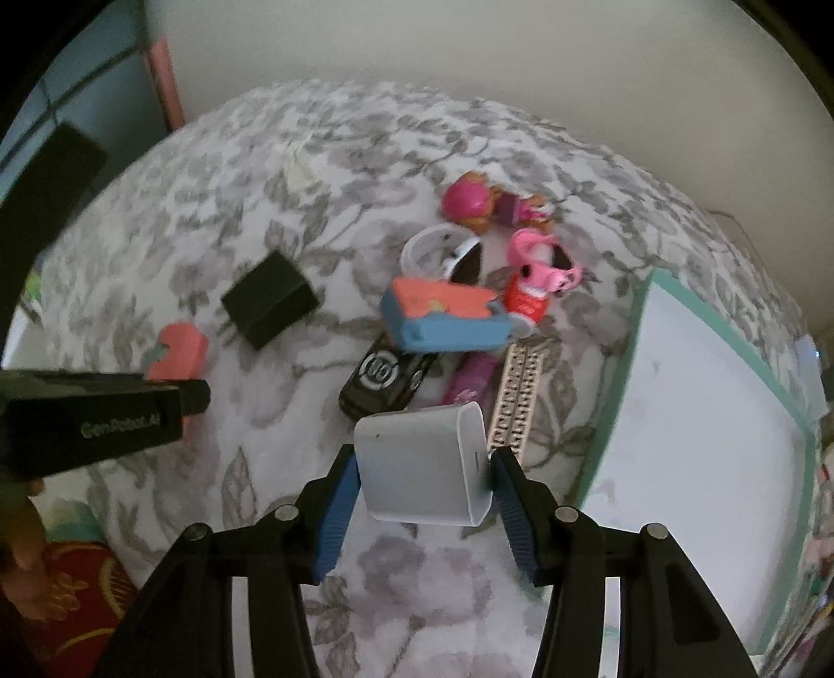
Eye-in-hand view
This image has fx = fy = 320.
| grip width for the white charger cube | 1.8 inches |
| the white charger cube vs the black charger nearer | the white charger cube |
